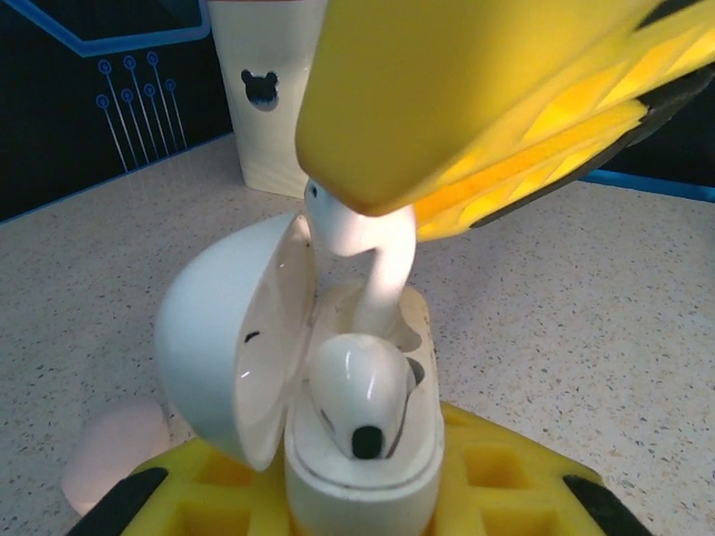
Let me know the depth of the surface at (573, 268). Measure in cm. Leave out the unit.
37.4
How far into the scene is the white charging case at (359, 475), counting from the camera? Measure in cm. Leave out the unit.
4.7
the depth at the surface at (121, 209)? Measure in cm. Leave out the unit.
49.2
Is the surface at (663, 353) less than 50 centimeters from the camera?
yes
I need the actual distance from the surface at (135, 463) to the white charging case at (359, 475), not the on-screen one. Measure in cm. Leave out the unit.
20.1
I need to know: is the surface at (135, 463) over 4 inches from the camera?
yes
